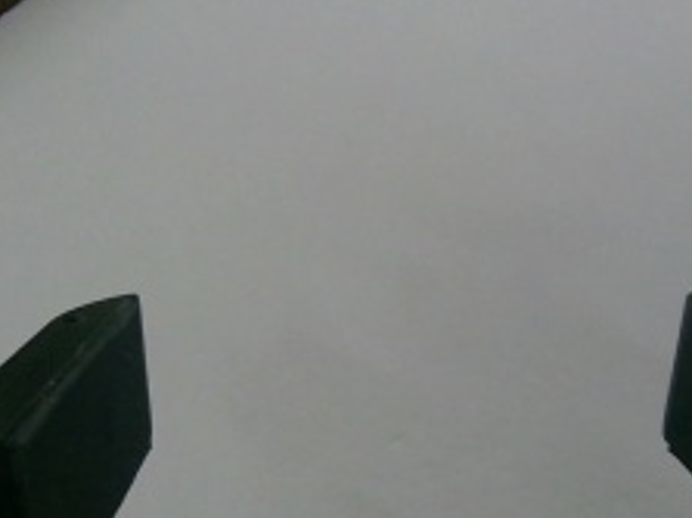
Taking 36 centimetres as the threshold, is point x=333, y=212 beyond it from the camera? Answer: No.
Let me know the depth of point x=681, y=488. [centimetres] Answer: 17.0 centimetres.
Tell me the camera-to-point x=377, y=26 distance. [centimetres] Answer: 31.0 centimetres.
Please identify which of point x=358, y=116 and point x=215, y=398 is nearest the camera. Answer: Point x=215, y=398.
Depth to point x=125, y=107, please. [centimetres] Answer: 30.2 centimetres.
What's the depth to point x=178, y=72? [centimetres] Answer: 31.1 centimetres.
